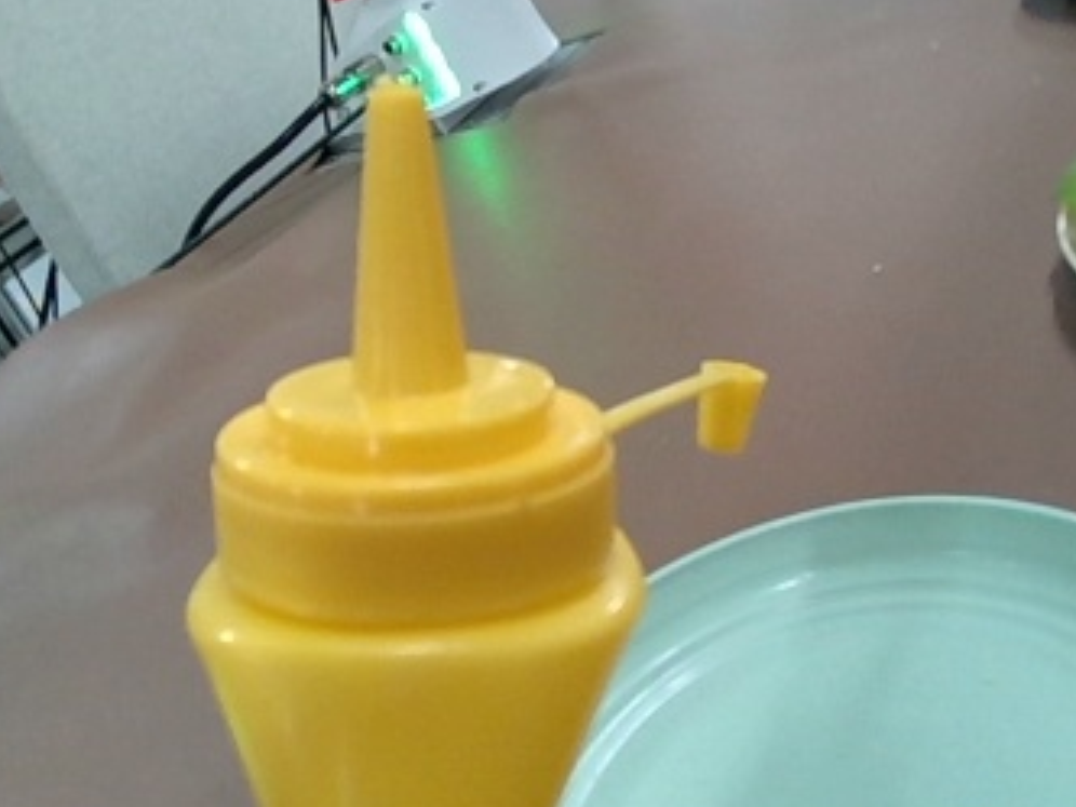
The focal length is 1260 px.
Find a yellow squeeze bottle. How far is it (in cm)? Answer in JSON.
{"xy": [413, 607], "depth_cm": 10.6}
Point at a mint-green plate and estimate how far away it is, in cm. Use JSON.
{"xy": [967, 737], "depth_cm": 30.5}
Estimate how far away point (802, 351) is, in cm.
50.7
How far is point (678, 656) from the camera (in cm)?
36.2
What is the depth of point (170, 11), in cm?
121.7
